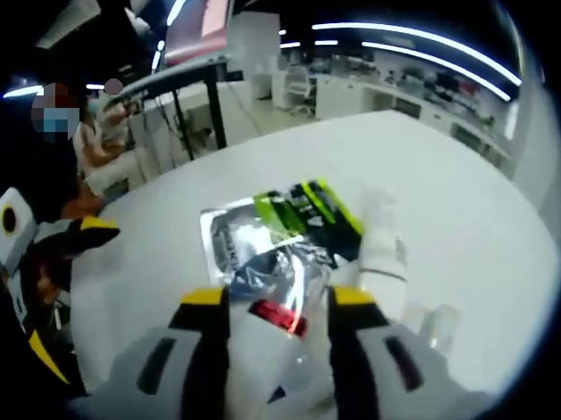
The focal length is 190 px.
distance from camera to pixel x=278, y=80 in cm? A rough figure will do. 278 cm
Looking at this photo, what's the depth of pixel x=301, y=206 in cm? A rough figure will do. 21 cm
Please report the distance between the lens and pixel x=353, y=270. I need it in cm. A rough figure will do. 15 cm
Is pixel x=250, y=154 nearer the camera than pixel x=321, y=319 is? Write 1 for yes and 0 for no. 0
Where along the depth axis is pixel x=389, y=252, counting from the camera in cm? A rough figure will do. 13 cm
